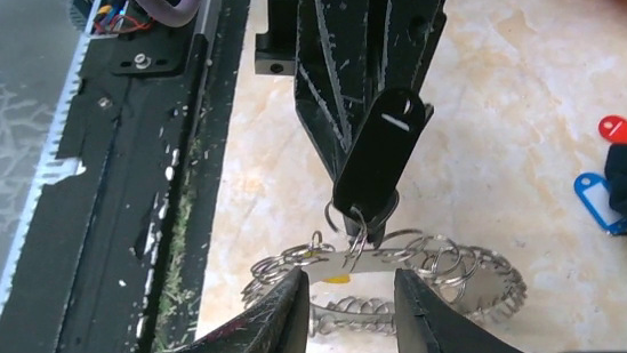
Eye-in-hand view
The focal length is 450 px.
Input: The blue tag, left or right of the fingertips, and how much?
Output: 0.17 m right.
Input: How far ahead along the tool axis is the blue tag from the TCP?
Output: Approximately 0.14 m.
